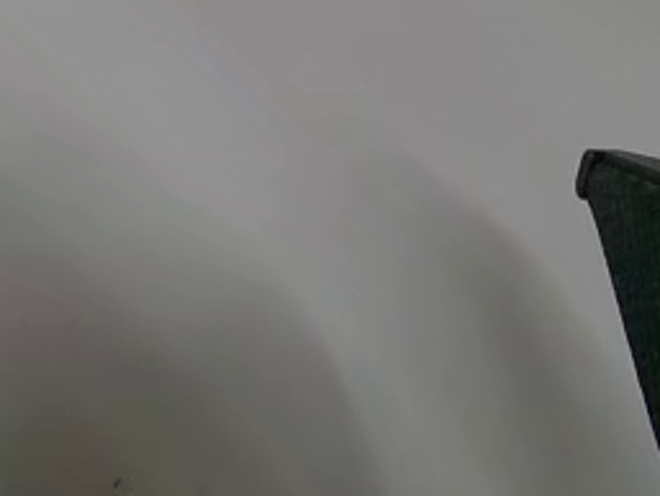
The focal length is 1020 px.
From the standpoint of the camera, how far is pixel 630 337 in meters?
0.100

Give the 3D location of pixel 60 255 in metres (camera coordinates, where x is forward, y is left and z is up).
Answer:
(0.122, 0.033, -0.001)

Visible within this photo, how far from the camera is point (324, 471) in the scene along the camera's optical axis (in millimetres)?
117

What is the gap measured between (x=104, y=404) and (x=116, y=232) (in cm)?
2.3

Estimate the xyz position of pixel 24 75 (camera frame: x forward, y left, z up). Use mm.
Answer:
(138, 43, 24)

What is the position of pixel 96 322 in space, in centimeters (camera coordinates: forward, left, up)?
(11.9, 2.7, -0.9)

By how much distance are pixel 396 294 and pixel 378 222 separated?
0.011 m

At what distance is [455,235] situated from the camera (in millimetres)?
140

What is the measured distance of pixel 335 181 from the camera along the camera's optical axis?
5.50 inches

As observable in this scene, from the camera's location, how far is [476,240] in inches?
5.53

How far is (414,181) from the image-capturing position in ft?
0.468

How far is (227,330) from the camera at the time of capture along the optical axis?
123 mm

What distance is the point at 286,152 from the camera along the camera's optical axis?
141 millimetres

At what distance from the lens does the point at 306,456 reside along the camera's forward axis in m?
0.117
